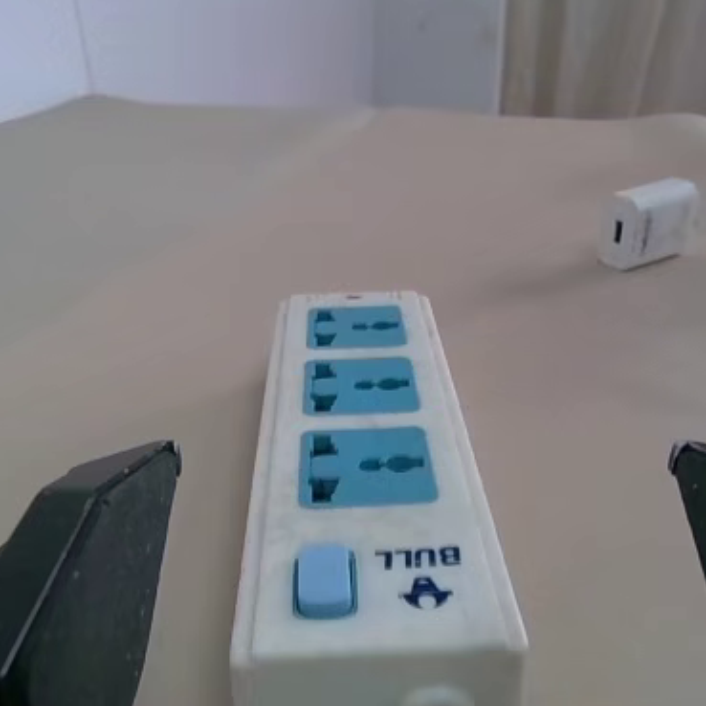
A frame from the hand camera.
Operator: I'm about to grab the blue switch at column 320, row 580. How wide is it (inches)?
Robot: 0.5 inches.
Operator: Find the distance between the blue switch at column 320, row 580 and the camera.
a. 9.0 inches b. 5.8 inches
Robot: b
